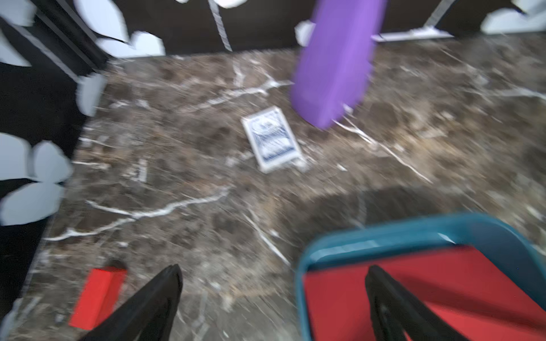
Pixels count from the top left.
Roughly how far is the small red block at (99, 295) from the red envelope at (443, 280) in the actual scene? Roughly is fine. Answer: 16 in
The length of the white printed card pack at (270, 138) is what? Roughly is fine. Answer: 4 in
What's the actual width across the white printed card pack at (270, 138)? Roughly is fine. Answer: 3 in
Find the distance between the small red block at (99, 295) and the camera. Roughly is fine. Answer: 9 in
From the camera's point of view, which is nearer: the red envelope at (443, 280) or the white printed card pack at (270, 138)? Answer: The red envelope
